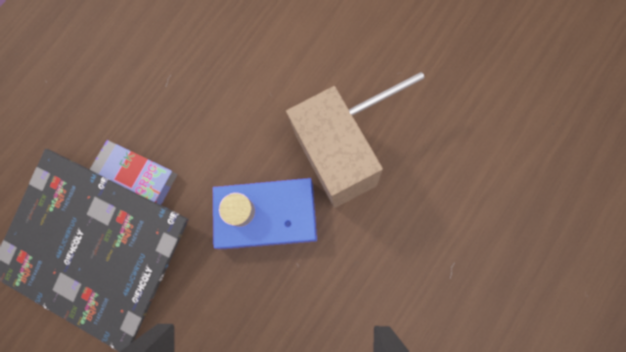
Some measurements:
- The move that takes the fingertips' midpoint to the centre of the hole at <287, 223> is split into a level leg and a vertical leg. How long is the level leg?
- ~6.2 centimeters
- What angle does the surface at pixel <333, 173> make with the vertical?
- ~90°
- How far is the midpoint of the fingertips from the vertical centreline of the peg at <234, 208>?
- ~8.8 centimeters
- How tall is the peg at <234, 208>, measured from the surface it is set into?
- ~1.5 centimeters
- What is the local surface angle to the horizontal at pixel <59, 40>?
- ~0°
